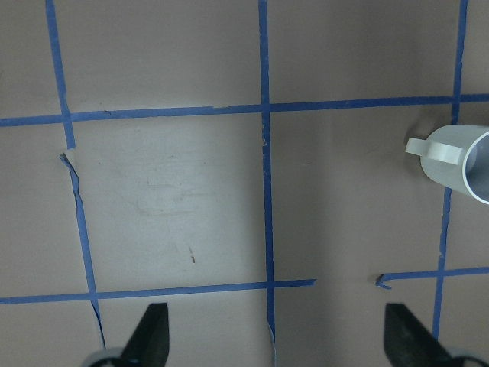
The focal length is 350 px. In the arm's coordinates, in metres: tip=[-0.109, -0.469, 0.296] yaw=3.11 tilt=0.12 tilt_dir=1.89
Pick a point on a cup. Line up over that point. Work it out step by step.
Cup: pixel (454, 153)
Spot straight below the gripper: (246, 179)
Gap right in the image ≈ 0.217 m
Gap up in the image ≈ 0.041 m
Image right, in the arm's axes = (cos(yaw), sin(yaw)) = (cos(3.11), sin(3.11)) = (-1.000, 0.032)
Image up, in the arm's axes = (-sin(yaw), cos(yaw)) = (-0.032, -1.000)
Move = gap right * image right + gap up * image up = 0.217 * (-1.000, 0.032) + 0.041 * (-0.032, -1.000) = (-0.218, -0.034) m
Target = tip + move = (-0.109, -0.469) + (-0.218, -0.034) = (-0.327, -0.503) m
Distance to move = sqrt((-0.218)^2 + (-0.034)^2) = 0.221 m
Already lined up (within 0.02 m)? 0.221 >= 0.02, so no
